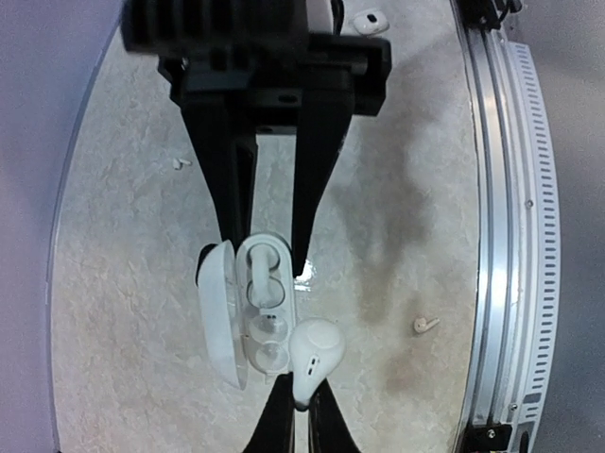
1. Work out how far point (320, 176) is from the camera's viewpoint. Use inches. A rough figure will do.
5
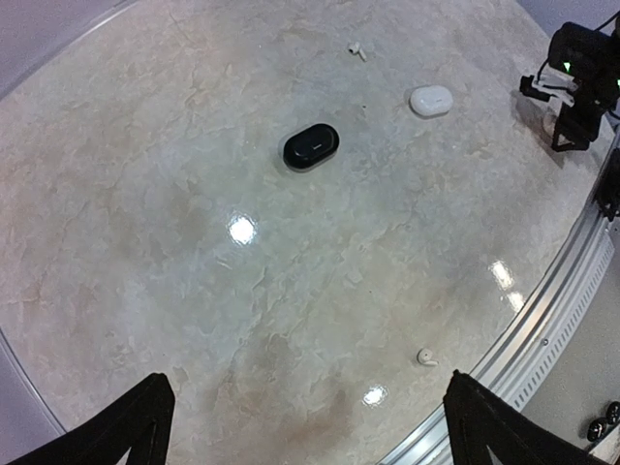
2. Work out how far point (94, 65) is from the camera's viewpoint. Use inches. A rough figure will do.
14
